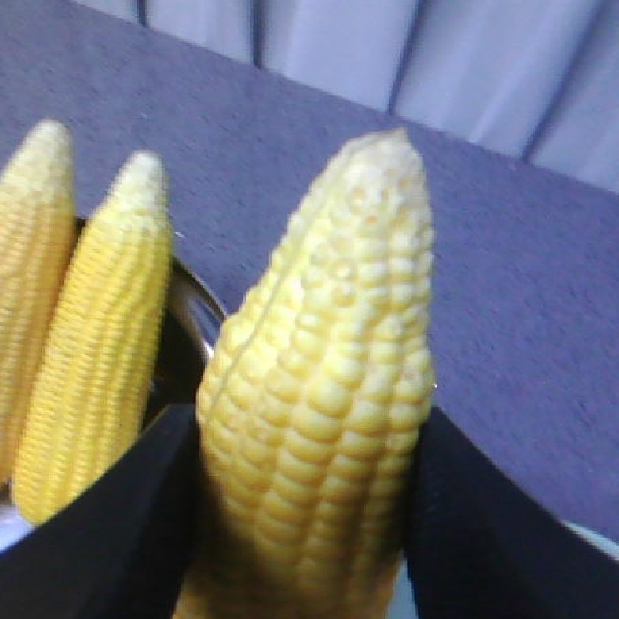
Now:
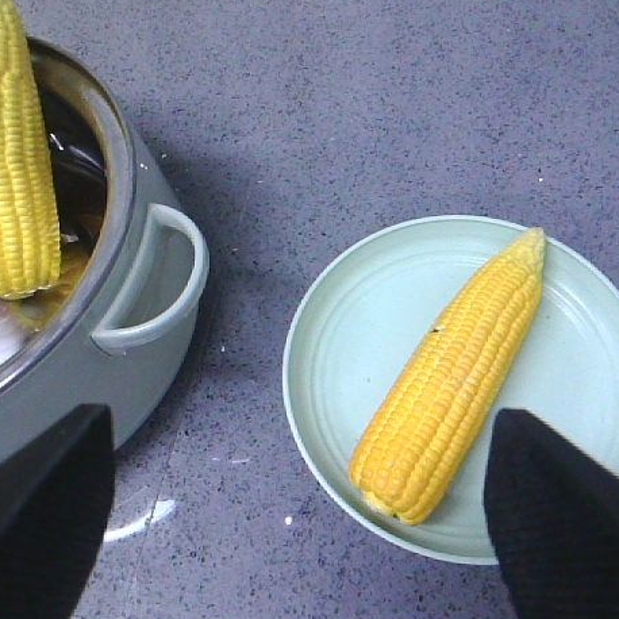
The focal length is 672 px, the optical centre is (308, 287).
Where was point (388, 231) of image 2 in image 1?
hidden
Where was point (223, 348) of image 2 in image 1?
hidden
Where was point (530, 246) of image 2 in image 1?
out of view
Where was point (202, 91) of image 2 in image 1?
hidden
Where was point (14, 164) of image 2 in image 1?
[116, 402]
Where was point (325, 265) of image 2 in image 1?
hidden
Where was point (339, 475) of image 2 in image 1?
out of view
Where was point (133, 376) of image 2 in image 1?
out of view
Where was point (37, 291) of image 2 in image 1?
hidden
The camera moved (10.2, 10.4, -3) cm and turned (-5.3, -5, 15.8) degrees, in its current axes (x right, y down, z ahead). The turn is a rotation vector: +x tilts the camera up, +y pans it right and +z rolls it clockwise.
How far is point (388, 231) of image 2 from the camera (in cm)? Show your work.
Match in image 1: hidden, so can't triangulate
Depth by eye ~ 40.8 cm
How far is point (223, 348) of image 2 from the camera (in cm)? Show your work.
Match in image 1: hidden, so can't triangulate
Depth by eye ~ 41.6 cm
